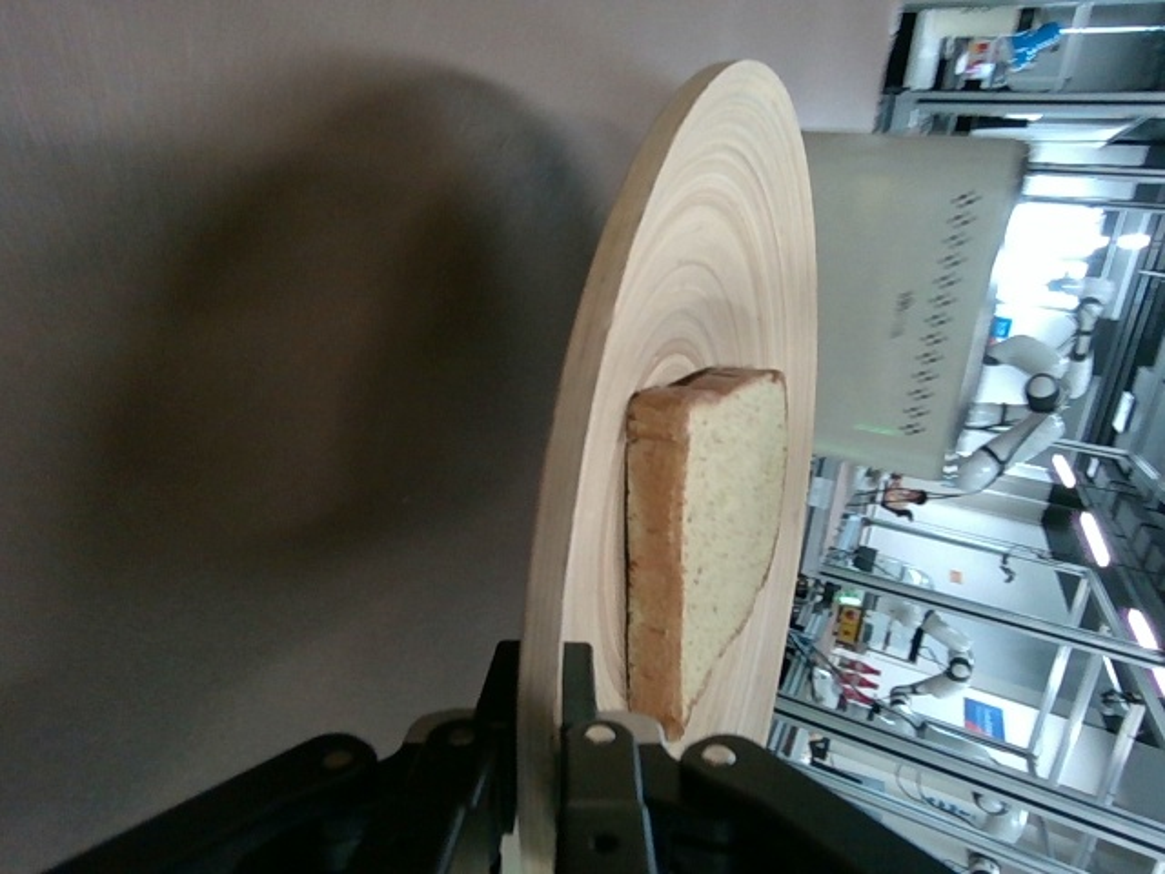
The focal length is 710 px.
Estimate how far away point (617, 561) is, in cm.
21.2
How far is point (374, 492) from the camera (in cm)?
21.0
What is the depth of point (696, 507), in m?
0.213
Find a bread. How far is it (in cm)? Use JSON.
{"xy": [705, 436], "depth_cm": 21.1}
